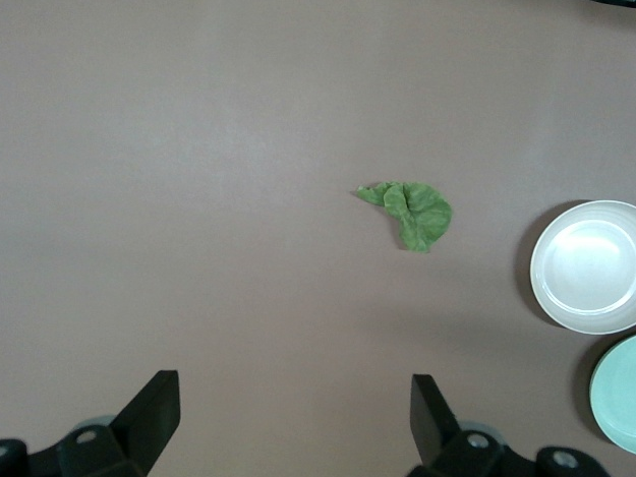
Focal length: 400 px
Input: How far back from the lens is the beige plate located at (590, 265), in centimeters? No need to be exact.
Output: 58 centimeters
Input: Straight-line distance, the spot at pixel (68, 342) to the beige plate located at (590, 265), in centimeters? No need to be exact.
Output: 84 centimeters
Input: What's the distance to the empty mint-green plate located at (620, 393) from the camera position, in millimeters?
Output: 597 millimeters
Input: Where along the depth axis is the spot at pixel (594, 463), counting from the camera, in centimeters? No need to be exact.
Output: 9 centimeters
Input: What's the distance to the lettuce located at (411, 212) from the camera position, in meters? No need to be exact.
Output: 0.59 meters
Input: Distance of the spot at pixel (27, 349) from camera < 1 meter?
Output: Yes
